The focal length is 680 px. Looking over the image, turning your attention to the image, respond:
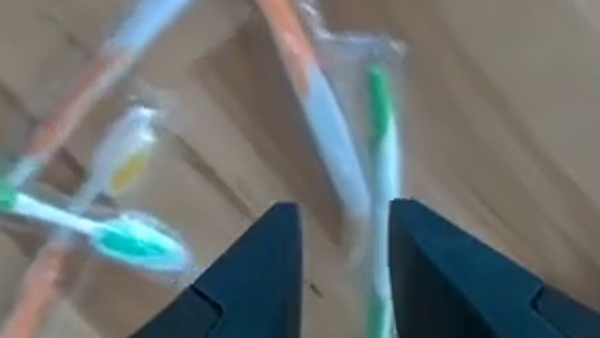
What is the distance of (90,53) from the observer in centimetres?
23.6

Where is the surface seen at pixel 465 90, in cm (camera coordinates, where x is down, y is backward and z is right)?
(-2.8, -23.6, 5.8)

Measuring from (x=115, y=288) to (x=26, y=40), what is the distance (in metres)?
0.100

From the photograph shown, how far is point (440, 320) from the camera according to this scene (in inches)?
3.23

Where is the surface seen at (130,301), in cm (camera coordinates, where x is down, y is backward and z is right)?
(5.1, -26.6, -6.6)

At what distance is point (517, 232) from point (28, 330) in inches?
7.58

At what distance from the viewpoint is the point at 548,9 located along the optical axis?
0.226m

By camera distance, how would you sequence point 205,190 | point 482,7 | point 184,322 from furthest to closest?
point 205,190, point 482,7, point 184,322

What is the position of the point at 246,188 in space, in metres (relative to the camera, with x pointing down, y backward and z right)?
(0.007, -0.251, -0.020)

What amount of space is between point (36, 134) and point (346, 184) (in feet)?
0.379

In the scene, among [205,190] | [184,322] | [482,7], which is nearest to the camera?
[184,322]

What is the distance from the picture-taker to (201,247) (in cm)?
25.9

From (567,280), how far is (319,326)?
95mm

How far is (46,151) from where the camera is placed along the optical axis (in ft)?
0.813

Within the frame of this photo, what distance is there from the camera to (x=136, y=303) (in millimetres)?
266

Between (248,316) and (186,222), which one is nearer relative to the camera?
(248,316)

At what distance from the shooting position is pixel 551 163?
242mm

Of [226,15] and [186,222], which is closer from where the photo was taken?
[226,15]

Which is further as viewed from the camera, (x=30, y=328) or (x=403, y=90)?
(x=30, y=328)

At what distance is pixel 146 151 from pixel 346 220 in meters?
0.078

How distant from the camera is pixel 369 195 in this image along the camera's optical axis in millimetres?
247

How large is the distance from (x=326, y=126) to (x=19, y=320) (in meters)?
0.144

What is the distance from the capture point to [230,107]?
0.790 feet
